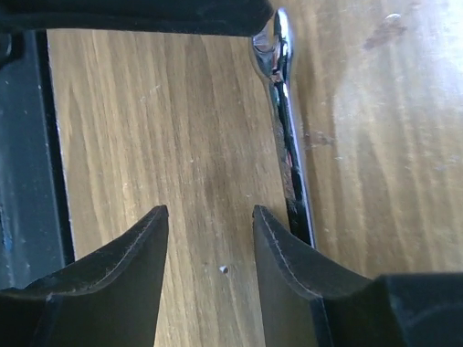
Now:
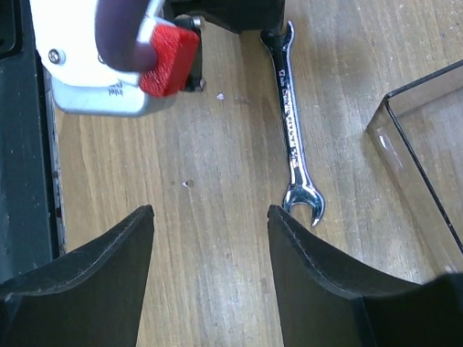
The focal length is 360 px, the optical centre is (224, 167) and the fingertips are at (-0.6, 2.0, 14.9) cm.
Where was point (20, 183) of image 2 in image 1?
[35, 227]
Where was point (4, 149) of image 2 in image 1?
[17, 182]
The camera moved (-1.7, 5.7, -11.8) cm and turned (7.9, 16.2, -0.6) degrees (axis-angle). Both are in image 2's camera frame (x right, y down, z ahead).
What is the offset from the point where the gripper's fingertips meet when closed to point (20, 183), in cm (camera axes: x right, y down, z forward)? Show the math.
Same point in image 1: (35, 227)
Lens distortion: small
With the camera's turn undone = (35, 227) rotated by (-7.9, -16.2, 0.6) degrees = (-136, 298)
Parallax in x = -136 − 20 = -156 px
Pixels from centre = -136 − 224 = -360 px
Depth = (focal length × move right − pixels from centre × move ahead) / parallax = (360 × (-1.7) − (-360) × (-11.8)) / (-156) = (-612 − 4248) / (-156) = -4860 / (-156) = 31.2 cm
Right of the camera ≈ -17.9 cm
Down from the camera ≈ 1.4 cm
From the fingertips = (right, down, depth) − fingertips = (-17.9, 1.4, 31.2) − (-0.6, 2.0, 14.9) = (-17.3, -0.6, 16.3) cm
Would the fingertips close on that exact spot? no
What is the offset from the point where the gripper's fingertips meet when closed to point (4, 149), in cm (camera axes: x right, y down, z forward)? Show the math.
Same point in image 1: (17, 182)
Lens distortion: small
With the camera's turn undone = (17, 182) rotated by (-7.9, -16.2, 0.6) degrees = (-157, 240)
Parallax in x = -157 − 4 = -161 px
Pixels from centre = -157 − 224 = -381 px
Depth = (focal length × move right − pixels from centre × move ahead) / parallax = (360 × (-1.7) − (-381) × (-11.8)) / (-161) = (-612 − 4495.8) / (-161) = -5107.8 / (-161) = 31.7 cm
Right of the camera ≈ -19.7 cm
Down from the camera ≈ -1.6 cm
From the fingertips = (right, down, depth) − fingertips = (-19.7, -1.6, 31.7) − (-0.6, 2.0, 14.9) = (-19.1, -3.6, 16.8) cm
Would the fingertips close on that exact spot? no
